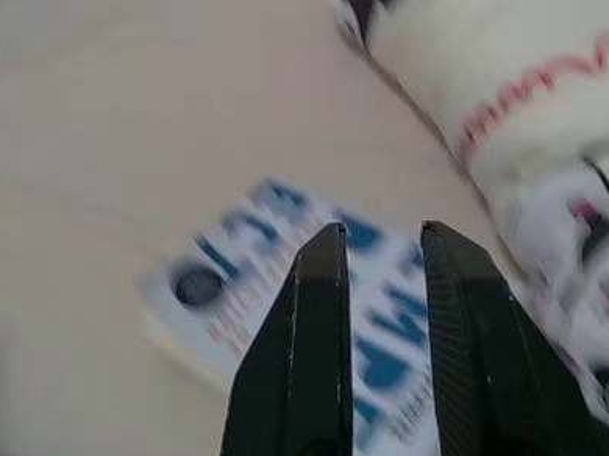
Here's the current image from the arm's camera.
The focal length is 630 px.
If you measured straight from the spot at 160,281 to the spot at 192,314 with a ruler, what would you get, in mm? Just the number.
30
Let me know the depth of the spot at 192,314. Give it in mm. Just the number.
390
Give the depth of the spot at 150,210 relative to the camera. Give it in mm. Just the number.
505
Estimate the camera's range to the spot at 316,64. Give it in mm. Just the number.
546
